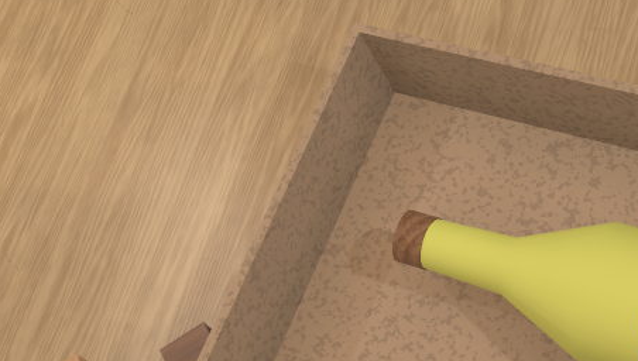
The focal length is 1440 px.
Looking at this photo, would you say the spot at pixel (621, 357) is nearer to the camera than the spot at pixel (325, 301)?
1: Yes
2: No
1: Yes

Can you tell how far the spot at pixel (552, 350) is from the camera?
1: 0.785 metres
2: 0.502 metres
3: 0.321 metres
1: 0.785 metres

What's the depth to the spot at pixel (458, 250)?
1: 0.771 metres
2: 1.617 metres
1: 0.771 metres

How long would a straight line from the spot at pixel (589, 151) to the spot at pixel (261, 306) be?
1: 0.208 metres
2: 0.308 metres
1: 0.208 metres

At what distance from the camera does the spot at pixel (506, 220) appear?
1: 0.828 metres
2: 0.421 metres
1: 0.828 metres

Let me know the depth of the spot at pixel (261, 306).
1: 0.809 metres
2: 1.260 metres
1: 0.809 metres

